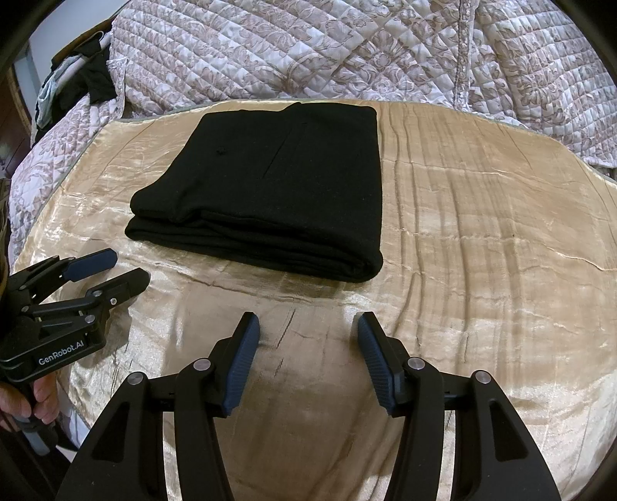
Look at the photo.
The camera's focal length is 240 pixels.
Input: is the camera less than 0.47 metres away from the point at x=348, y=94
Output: yes
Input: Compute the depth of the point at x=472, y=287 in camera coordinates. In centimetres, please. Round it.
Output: around 12 centimetres
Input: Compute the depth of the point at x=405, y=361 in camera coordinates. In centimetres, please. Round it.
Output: around 8 centimetres
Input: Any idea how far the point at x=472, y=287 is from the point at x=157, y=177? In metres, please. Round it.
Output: around 0.32 metres
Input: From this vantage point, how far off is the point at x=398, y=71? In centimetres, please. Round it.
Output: around 28 centimetres
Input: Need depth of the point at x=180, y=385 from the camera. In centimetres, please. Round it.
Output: around 6 centimetres
